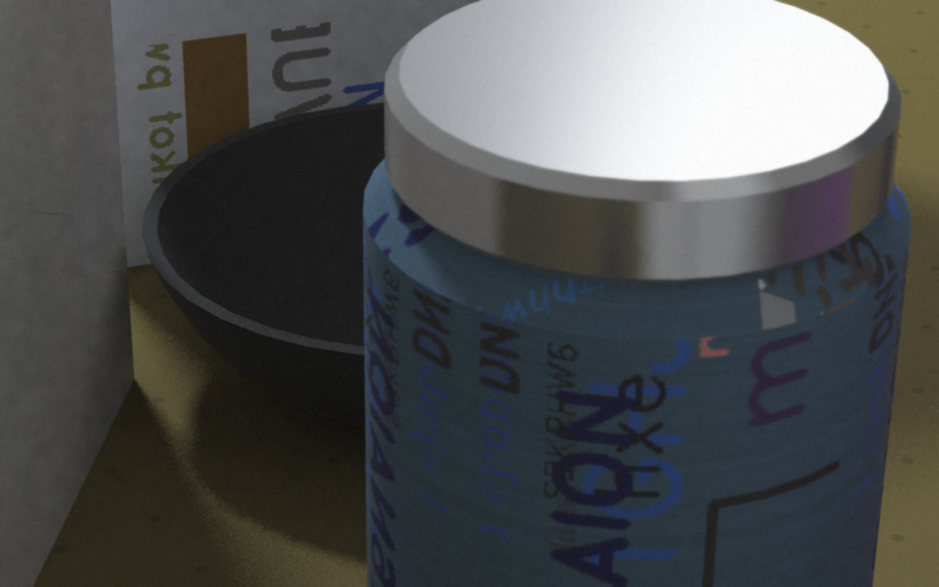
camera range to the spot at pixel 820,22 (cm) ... 35
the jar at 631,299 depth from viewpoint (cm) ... 32
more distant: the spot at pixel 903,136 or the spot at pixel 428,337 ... spot at pixel 903,136
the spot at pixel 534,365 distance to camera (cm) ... 32
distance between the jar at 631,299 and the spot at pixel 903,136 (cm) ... 32
